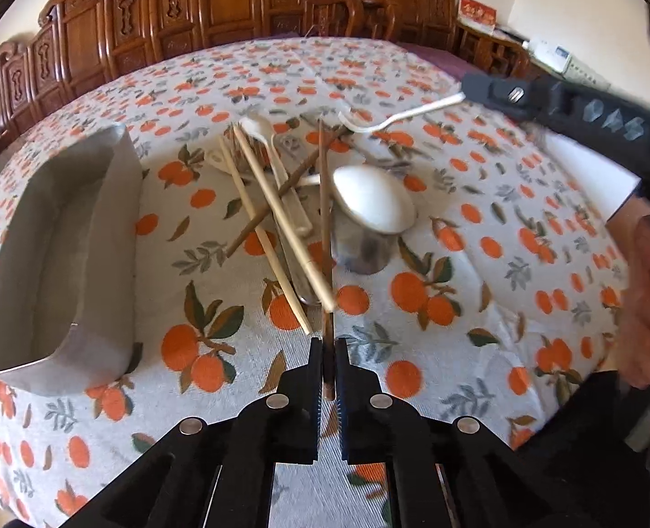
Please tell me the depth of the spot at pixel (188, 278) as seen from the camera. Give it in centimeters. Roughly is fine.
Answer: 16 cm
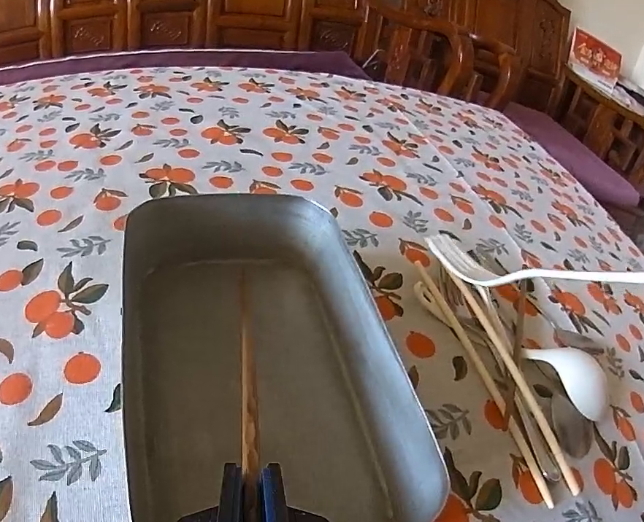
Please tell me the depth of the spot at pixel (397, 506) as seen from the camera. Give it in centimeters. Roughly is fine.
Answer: 19 cm
